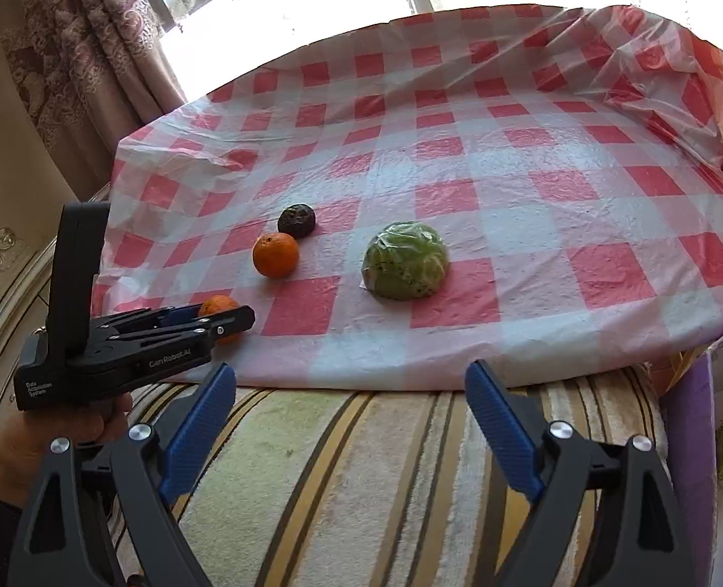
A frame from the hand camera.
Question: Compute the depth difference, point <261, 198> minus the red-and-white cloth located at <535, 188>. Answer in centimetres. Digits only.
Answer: 16.1

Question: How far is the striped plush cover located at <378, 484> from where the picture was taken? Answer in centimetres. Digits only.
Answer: 11.9

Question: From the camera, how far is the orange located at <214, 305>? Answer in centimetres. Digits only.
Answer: 22.4

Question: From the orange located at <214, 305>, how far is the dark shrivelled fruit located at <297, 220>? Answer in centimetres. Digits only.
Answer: 11.7

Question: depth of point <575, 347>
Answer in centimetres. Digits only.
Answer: 14.7

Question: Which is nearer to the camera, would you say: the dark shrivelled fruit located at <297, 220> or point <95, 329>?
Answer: point <95, 329>

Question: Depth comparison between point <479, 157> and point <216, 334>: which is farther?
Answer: point <479, 157>

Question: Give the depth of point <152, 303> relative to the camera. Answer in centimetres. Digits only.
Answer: 32.6

